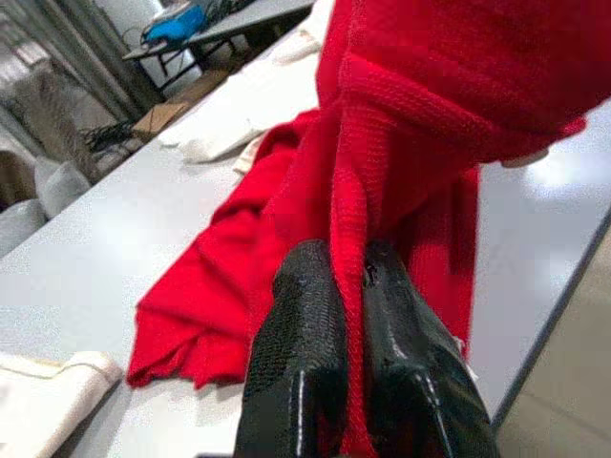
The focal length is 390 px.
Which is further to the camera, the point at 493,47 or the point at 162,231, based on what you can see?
the point at 162,231

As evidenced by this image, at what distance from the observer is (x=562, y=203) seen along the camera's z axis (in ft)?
0.79

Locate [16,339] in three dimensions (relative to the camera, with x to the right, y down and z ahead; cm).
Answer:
(-30.0, 11.2, 39.5)

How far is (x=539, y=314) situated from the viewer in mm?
198

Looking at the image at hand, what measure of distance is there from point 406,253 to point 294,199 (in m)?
0.03

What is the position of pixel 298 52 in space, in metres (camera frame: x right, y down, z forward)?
(-0.012, -0.224, 0.477)

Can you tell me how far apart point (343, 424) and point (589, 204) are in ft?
0.80

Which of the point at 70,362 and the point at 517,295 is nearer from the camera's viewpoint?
the point at 517,295

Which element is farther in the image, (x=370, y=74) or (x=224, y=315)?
(x=224, y=315)

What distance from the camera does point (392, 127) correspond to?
7.2cm

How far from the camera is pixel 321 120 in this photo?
9.7cm

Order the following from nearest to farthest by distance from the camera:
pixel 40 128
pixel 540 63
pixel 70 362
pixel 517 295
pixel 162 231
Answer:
pixel 540 63 < pixel 517 295 < pixel 70 362 < pixel 162 231 < pixel 40 128

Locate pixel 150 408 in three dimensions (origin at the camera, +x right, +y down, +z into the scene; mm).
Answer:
(-105, 119, 255)

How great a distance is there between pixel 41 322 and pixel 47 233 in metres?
0.26

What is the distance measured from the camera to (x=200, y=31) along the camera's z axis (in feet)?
4.39

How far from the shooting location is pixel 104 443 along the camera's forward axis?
0.822 ft

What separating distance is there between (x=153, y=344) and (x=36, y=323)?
218 mm

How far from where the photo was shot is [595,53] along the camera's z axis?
0.06 m

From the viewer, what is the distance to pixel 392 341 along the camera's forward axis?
0.196 ft

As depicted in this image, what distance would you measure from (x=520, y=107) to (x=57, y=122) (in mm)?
1338

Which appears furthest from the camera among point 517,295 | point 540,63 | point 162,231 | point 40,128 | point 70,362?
point 40,128

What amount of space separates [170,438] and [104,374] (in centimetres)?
7.9

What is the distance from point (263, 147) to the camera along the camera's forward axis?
354 mm
